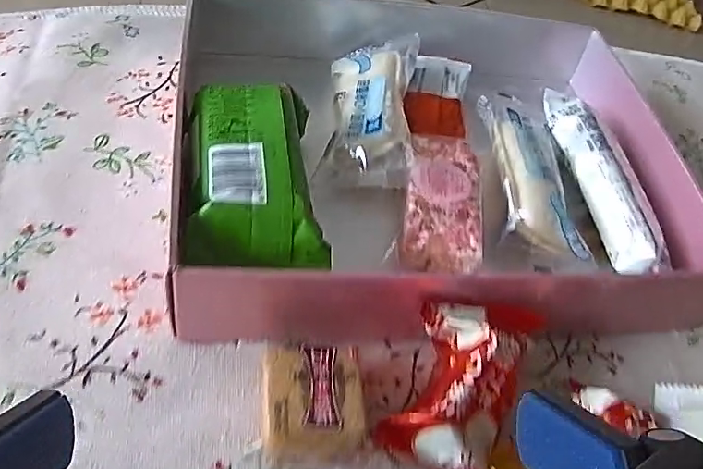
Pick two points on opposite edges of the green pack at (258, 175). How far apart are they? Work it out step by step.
True span ≈ 4.5 cm
Edges: (187, 174), (304, 177)
Span in the image = √((304 − 187)² + (177 − 174)²) = 117 px
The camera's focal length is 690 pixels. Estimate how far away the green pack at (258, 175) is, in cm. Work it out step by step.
Depth = focal length × true span / span in the image = 690 × 4.5 / 117 = 26.5 cm
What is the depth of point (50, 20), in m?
0.392
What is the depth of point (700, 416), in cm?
23.2
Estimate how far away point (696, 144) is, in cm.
38.8
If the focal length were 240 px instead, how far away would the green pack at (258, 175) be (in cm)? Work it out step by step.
Depth = focal length × true span / span in the image = 240 × 4.5 / 117 = 9.2 cm
